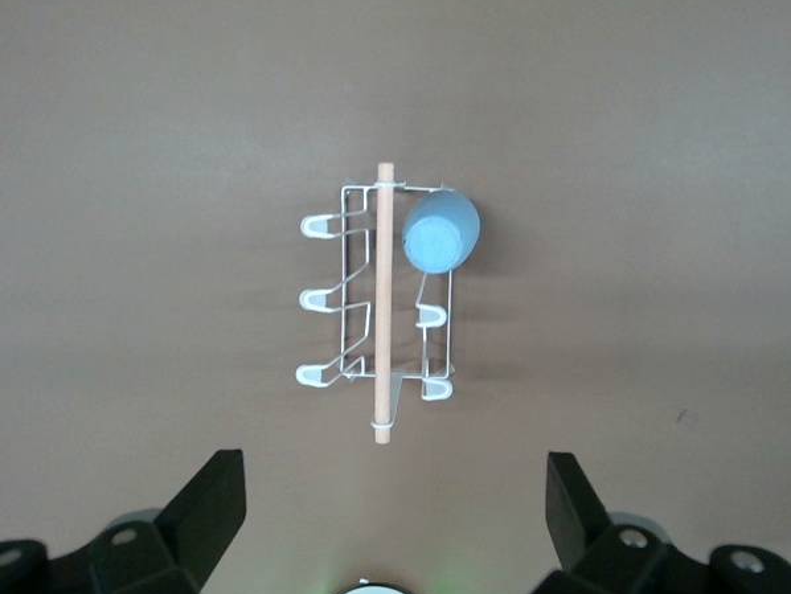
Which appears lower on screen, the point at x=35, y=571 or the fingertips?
the point at x=35, y=571
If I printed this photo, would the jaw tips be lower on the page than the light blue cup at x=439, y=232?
yes
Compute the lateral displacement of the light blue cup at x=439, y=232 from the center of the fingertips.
21 mm to the right
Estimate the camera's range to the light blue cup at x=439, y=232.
450 mm
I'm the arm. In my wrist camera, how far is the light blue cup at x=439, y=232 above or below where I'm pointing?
86 mm up
